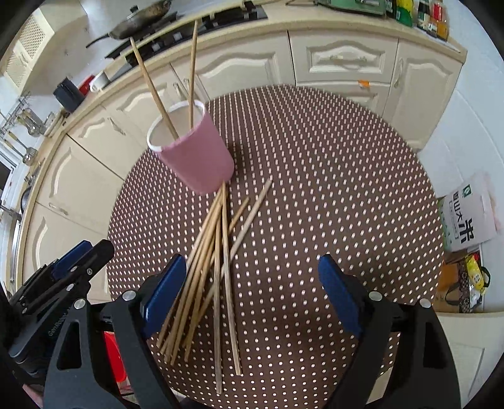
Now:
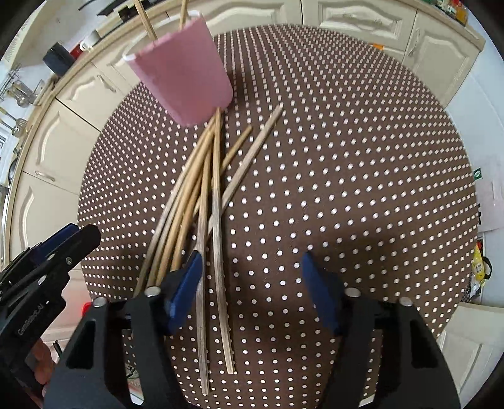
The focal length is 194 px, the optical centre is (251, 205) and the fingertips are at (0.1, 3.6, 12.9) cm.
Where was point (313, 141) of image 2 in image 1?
[294, 208]
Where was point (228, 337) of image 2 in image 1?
[236, 348]
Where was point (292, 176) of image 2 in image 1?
[279, 236]
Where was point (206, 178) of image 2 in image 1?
[218, 238]
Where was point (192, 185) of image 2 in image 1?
[208, 243]
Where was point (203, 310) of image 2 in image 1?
[219, 329]
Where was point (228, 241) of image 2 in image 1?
[235, 282]
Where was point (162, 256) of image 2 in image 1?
[188, 293]
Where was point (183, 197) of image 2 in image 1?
[202, 251]
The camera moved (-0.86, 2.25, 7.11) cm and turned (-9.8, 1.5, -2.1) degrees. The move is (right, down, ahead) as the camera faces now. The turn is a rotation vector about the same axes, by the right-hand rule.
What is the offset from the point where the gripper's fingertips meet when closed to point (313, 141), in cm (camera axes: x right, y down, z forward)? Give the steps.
Match in image 1: (294, 208)
Lens distortion: too large to triangulate
Depth ≈ 16.1 cm
Right of the camera ≈ 5.5 cm
Down from the camera ≈ -5.7 cm
Offset = (right, down, depth) - fingertips = (5.5, -5.7, 16.1) - (0.1, 3.6, 12.9) = (5.4, -9.3, 3.2) cm
If I closed now, would that point be between the fingertips? no
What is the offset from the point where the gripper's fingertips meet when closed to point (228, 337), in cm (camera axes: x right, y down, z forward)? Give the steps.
Match in image 1: (236, 348)
Lens distortion: too large to triangulate
Depth ≈ 12.6 cm
Right of the camera ≈ -1.8 cm
Down from the camera ≈ 10.4 cm
Offset = (right, down, depth) - fingertips = (-1.8, 10.4, 12.6) - (0.1, 3.6, 12.9) = (-1.9, 6.8, -0.3) cm
If I closed now, would that point be between the fingertips? no
